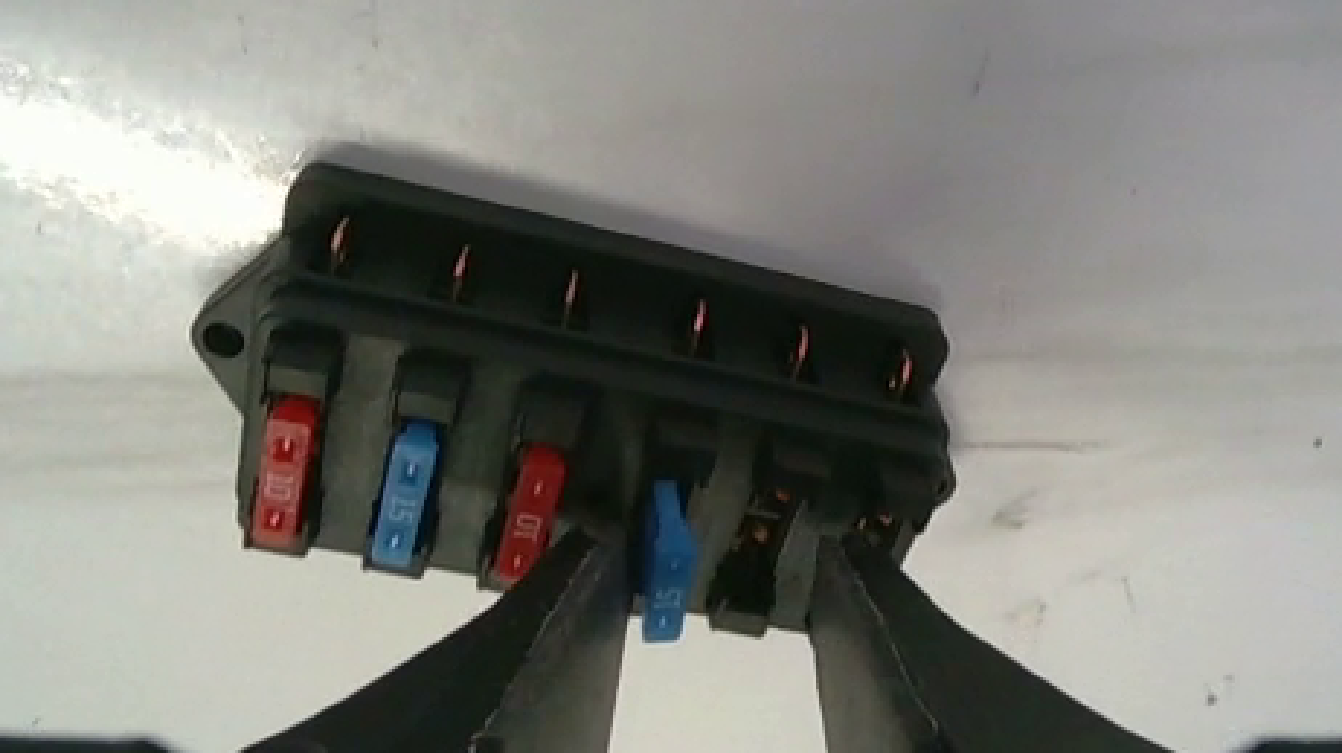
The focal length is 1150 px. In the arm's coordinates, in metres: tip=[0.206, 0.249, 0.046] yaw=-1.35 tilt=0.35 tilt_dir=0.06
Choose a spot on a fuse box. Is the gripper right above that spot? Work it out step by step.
Fuse box: pixel (463, 379)
Spot straight below the gripper: (696, 552)
Error right in the image ≈ -0.028 m
Error up in the image ≈ 0.022 m
Image right, in the arm's axes = (cos(yaw), sin(yaw)) = (cos(-1.35), sin(-1.35)) = (0.219, -0.976)
Image up, in the arm's axes = (-sin(yaw), cos(yaw)) = (0.976, 0.219)
Move = error right × image right + error up × image up = -0.028 × (0.219, -0.976) + 0.022 × (0.976, 0.219) = (0.015, 0.032) m
Goal = tip + move = (0.206, 0.249) + (0.015, 0.032) = (0.221, 0.281) m
Length of the move = √(0.015² + 0.032²) = 0.035 m
Lined up (within 0.02 m)? 0.035 ≥ 0.02, so no
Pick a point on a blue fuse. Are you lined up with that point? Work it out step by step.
Blue fuse: pixel (413, 452)
Spot straight below the gripper: (696, 552)
Error right in the image ≈ -0.034 m
Error up in the image ≈ 0.016 m
Image right, in the arm's axes = (cos(yaw), sin(yaw)) = (cos(-1.35), sin(-1.35)) = (0.219, -0.976)
Image up, in the arm's axes = (-sin(yaw), cos(yaw)) = (0.976, 0.219)
Move = error right × image right + error up × image up = -0.034 × (0.219, -0.976) + 0.016 × (0.976, 0.219) = (0.008, 0.037) m
Goal = tip + move = (0.206, 0.249) + (0.008, 0.037) = (0.214, 0.286) m
Length of the move = √(0.008² + 0.037²) = 0.038 m
Lined up (within 0.02 m)? 0.038 ≥ 0.02, so no
